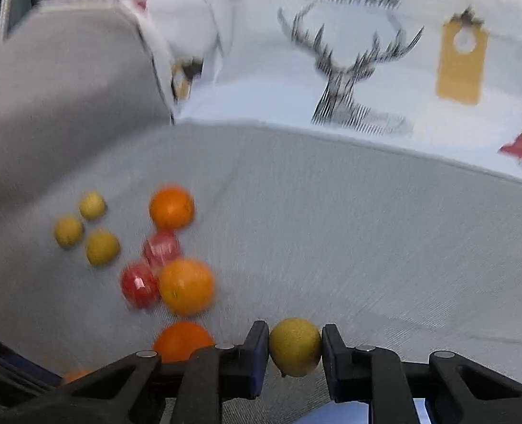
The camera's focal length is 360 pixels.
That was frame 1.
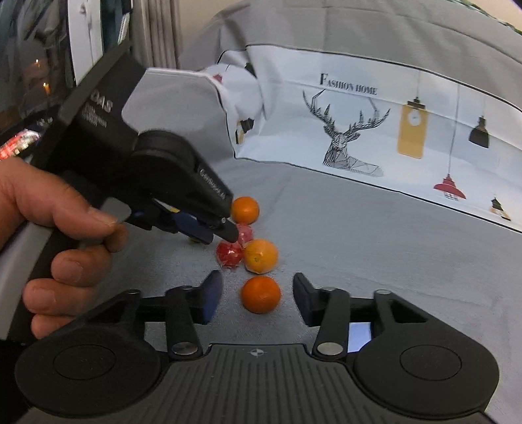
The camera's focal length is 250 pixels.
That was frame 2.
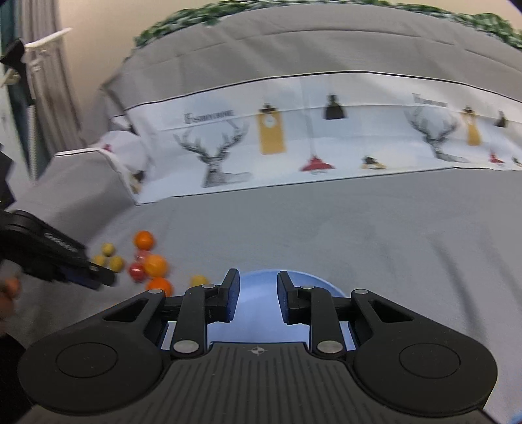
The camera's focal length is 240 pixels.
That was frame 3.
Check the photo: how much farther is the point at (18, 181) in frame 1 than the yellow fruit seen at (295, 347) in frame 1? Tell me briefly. The gap is 15.9 cm.
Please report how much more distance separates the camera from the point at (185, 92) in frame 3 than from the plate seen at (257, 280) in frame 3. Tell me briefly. 27.7 cm.
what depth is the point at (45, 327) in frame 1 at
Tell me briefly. It's 23.4 cm away.
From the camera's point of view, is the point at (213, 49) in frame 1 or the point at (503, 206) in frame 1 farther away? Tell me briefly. I think the point at (213, 49) in frame 1.
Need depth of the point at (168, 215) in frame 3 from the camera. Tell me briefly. That's 50.6 cm.
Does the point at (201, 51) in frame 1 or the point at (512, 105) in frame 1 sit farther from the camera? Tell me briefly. The point at (201, 51) in frame 1 is further.
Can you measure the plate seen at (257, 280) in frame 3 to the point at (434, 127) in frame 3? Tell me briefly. Around 63.5 cm.
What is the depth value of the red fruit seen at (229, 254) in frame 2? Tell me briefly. Around 27.1 cm.
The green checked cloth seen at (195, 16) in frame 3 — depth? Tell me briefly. About 53.1 cm.
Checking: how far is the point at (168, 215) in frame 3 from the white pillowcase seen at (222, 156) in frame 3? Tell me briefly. Estimated: 22.4 cm.
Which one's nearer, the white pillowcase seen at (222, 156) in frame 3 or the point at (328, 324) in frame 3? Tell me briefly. I'd say the point at (328, 324) in frame 3.
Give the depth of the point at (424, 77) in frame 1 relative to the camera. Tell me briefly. 41.9 cm.
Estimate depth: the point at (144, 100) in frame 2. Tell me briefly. Maybe 31.3 cm.
